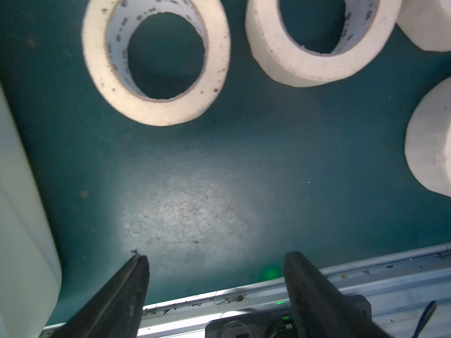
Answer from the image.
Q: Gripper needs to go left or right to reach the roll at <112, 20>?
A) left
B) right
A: A
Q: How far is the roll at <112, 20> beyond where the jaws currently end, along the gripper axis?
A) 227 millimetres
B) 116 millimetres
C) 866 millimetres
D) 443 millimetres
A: B
